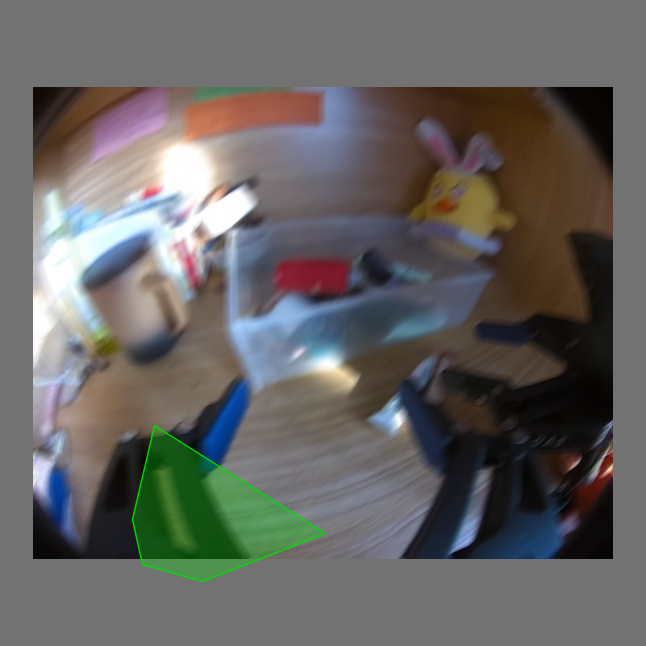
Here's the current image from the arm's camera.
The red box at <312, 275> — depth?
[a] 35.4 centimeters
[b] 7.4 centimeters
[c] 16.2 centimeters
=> c
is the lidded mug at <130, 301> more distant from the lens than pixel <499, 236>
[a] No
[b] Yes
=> a
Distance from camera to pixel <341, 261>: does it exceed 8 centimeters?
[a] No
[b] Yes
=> b
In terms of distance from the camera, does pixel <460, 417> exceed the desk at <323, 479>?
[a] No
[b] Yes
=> b
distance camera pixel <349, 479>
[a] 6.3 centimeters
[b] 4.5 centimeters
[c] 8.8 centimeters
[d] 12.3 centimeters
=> d
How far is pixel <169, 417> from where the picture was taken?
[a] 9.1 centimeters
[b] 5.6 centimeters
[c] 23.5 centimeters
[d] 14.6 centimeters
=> d
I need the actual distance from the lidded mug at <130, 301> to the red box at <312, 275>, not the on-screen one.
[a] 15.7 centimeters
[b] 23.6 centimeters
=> a
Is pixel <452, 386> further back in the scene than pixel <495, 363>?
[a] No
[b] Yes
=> a
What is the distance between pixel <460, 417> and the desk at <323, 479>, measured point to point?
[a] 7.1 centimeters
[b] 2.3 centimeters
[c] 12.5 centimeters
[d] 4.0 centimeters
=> c
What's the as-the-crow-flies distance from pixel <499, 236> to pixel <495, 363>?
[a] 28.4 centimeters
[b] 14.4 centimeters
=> a
